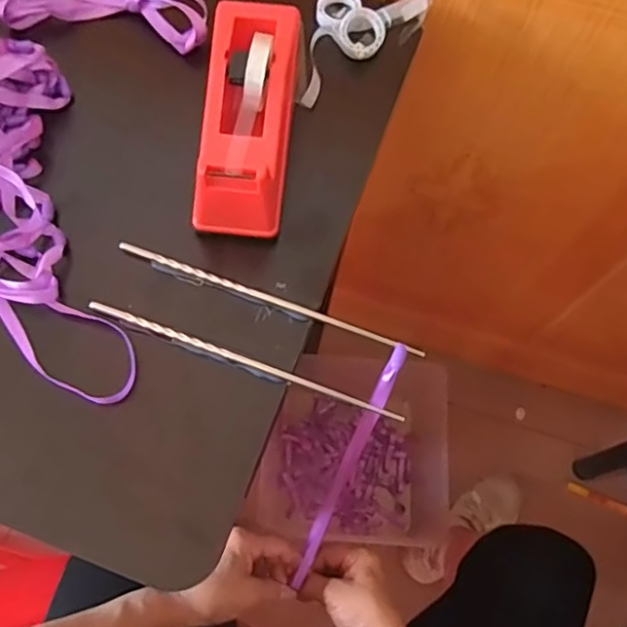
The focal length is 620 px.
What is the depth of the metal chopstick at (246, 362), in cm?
41.4
